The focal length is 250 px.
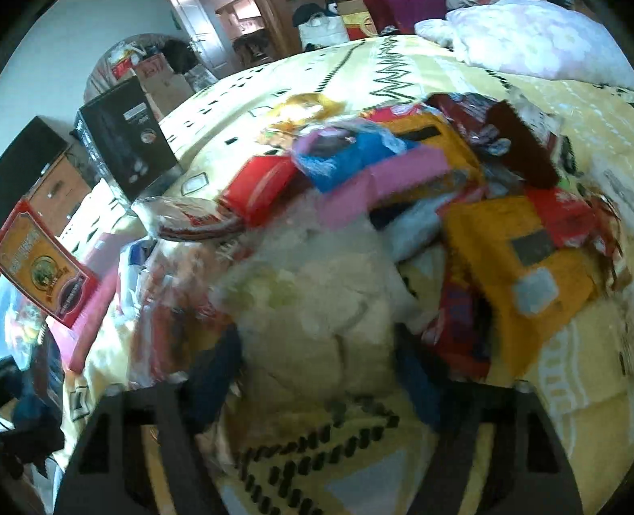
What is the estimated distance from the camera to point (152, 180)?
0.272m

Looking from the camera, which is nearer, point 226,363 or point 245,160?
point 226,363

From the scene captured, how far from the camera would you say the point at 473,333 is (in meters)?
0.085

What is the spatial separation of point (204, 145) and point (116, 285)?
10.09 inches

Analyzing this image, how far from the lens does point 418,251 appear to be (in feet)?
0.425

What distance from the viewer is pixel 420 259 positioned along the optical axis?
0.127m

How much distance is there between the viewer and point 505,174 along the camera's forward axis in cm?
10.2

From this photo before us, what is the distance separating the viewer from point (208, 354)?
8.0cm

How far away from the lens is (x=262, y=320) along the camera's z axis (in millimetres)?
101

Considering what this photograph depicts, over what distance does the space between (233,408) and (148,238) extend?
0.221 metres

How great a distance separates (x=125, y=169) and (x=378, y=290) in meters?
0.330

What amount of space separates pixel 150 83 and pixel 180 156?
152.5cm

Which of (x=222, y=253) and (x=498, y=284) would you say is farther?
(x=222, y=253)

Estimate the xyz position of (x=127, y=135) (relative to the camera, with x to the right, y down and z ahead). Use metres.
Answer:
(-0.242, -0.159, 0.217)

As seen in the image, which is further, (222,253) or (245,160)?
(245,160)

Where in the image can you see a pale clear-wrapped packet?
(318, 313)

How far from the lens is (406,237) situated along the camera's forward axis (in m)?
0.118

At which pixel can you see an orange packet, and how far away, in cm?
(514, 258), 8.0 cm

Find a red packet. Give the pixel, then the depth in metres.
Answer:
(257, 189), 0.166 metres

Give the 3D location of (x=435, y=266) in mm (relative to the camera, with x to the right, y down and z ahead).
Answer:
(63, 5, 121)
